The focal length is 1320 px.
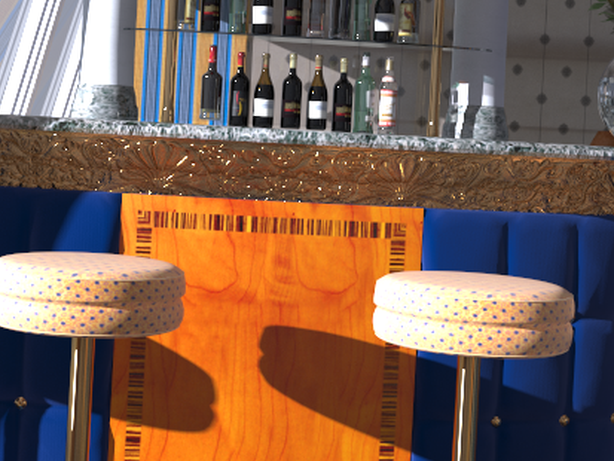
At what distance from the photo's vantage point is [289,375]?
307 cm

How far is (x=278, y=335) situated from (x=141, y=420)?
368 millimetres

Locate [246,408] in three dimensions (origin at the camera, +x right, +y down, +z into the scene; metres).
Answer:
(-0.14, 0.40, 3.06)

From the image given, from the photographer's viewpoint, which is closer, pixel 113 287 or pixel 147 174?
pixel 113 287

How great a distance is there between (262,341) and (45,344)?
50cm

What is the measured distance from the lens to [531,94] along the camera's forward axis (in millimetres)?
9543

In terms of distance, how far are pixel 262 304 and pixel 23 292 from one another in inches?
29.2

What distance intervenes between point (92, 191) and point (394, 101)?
5.10 ft

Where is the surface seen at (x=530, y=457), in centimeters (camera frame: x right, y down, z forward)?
(52, 53, 321)

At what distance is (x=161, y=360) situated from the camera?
3.04 m

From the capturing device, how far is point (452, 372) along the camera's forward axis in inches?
123

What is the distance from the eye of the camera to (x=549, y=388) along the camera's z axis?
3.21 metres

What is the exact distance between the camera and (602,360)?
10.7ft

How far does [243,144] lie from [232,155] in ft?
0.11

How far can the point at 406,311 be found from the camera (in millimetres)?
2544

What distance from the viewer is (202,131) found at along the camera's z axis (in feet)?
9.61

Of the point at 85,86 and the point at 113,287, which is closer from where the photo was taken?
the point at 113,287

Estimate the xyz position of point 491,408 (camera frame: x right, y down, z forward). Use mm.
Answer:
(429, 412, 3166)

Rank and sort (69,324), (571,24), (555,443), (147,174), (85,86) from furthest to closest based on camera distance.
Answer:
(571,24) > (85,86) > (555,443) > (147,174) > (69,324)

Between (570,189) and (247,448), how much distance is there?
0.97 meters

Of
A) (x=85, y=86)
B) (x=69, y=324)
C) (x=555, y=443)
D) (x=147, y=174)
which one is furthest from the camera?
(x=85, y=86)

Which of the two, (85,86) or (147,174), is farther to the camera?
(85,86)

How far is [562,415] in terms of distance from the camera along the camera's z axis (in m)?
3.25
